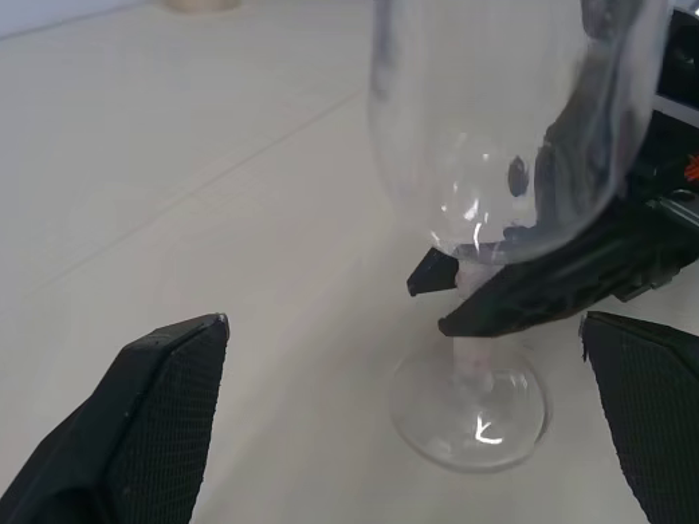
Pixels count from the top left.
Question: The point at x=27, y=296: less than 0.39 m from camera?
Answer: yes

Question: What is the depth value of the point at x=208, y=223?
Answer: From the viewpoint of this photo, the point at x=208, y=223 is 0.313 m away.

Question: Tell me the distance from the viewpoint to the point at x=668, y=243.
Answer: The camera is separated from the point at x=668, y=243 by 0.145 m.

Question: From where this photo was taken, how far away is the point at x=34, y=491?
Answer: The point at x=34, y=491 is at a depth of 0.057 m.

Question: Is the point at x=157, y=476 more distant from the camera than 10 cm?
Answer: no

